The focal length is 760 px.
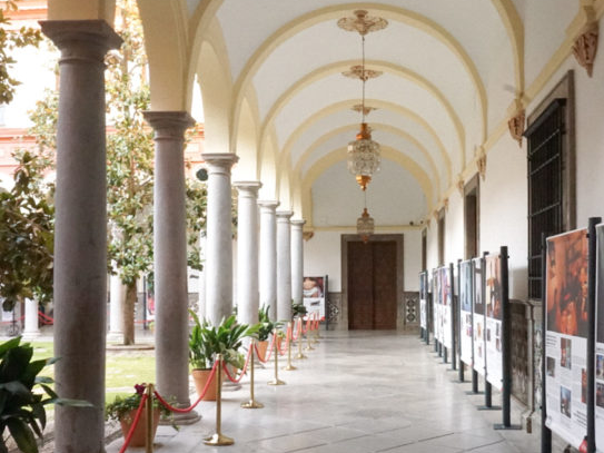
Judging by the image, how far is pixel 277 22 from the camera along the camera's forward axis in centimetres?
1156

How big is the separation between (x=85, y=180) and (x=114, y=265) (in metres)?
12.1

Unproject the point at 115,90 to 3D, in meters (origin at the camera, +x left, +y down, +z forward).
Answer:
(4.02, -2.92, 17.13)

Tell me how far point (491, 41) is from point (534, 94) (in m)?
3.05

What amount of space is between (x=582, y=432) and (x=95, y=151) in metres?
3.86

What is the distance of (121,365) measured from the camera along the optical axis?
1412 centimetres

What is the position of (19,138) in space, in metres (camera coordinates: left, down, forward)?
(8.37, -2.58, 23.67)

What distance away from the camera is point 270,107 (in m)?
15.2

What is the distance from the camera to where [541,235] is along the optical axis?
24.9ft

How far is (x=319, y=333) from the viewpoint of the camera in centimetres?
2479

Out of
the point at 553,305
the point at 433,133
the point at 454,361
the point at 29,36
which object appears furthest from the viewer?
the point at 433,133

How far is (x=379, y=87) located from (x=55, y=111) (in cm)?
719

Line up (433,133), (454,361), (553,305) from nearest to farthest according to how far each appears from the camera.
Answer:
1. (553,305)
2. (454,361)
3. (433,133)

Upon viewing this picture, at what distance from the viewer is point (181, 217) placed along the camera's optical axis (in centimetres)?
823

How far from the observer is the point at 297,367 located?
14.0 meters

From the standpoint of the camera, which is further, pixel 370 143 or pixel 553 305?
pixel 370 143

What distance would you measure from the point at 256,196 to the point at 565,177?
28.7 feet

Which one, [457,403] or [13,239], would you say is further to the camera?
[457,403]

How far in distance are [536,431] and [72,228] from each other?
14.8 feet

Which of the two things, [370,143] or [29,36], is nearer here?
[29,36]

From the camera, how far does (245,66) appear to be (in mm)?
11694

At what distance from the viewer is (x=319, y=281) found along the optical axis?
26.6 meters

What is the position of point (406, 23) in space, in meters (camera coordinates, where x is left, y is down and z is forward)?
(-1.67, -3.20, 12.20)
